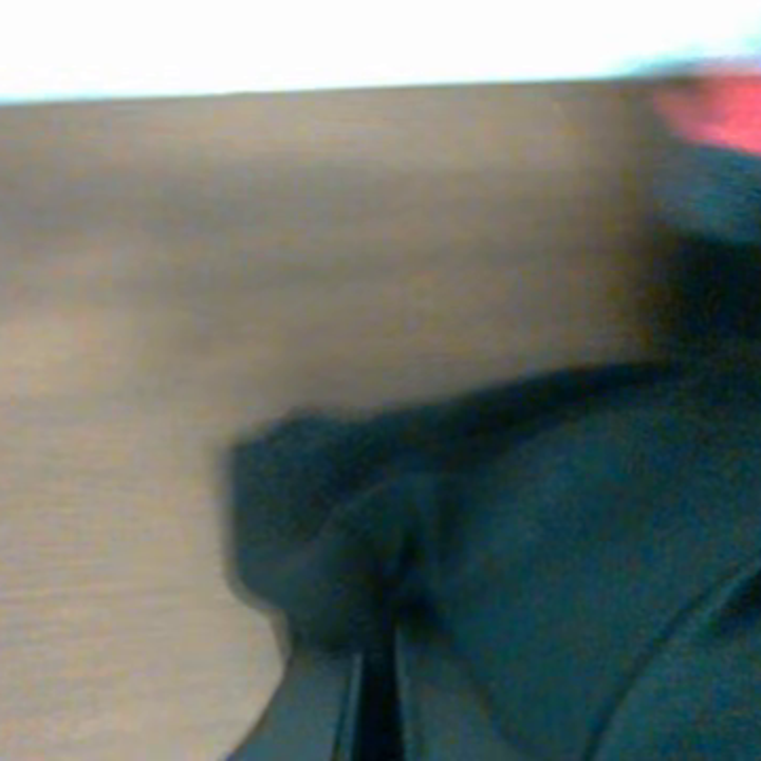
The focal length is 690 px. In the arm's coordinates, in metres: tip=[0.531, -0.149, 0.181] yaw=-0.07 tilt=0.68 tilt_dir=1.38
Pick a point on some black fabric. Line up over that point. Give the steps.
Black fabric: at (694, 557)
Where the gripper would land: (331, 577)
Offset right in the image ≈ 0.138 m
Offset up in the image ≈ 0.010 m
Image right, in the arm's axes = (cos(yaw), sin(yaw)) = (cos(-0.07), sin(-0.07)) = (0.998, -0.070)
Image up, in the arm's axes = (-sin(yaw), cos(yaw)) = (0.070, 0.998)
Move = offset right × image right + offset up × image up = 0.138 × (0.998, -0.070) + 0.010 × (0.070, 0.998) = (0.138, 0.000) m
Target = tip + move = (0.531, -0.149) + (0.138, 0.000) = (0.669, -0.149) m
Distance to move = √(0.138² + 0.000²) = 0.138 m
Lined up before the move (within 0.02 m)? 0.138 ≥ 0.02, so no
